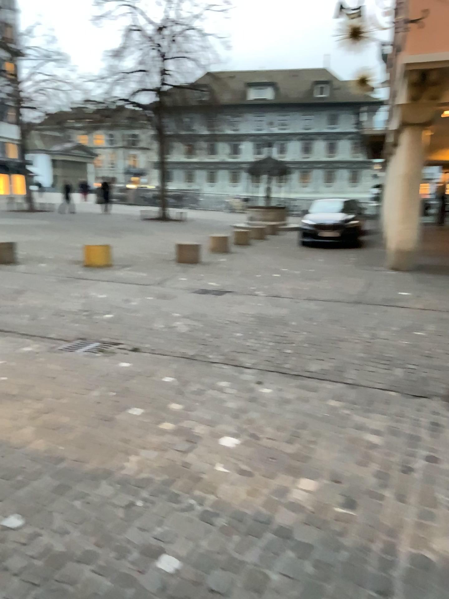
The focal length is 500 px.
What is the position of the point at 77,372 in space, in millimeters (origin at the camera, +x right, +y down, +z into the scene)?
(-1143, 617, 3904)

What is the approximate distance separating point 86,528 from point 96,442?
29.7 inches

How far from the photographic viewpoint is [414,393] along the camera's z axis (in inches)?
141

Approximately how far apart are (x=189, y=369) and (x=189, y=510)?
1.88 metres

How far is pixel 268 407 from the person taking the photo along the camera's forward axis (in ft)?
10.8

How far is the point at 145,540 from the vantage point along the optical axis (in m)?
1.96

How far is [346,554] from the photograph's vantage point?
6.31 ft

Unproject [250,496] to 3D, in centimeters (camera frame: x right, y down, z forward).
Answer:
(12, 92, 228)

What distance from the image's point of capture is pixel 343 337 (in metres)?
4.84

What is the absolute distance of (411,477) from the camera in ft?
8.14

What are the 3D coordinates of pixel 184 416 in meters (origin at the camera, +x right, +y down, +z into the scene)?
(-0.24, 0.77, 3.12)

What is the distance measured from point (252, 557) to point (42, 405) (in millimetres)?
1904

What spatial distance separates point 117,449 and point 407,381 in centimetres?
226

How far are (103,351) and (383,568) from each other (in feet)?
10.2

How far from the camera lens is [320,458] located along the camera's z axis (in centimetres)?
263

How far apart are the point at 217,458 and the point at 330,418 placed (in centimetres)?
87

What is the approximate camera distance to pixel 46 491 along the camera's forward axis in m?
2.29

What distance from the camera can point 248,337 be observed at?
4875 millimetres
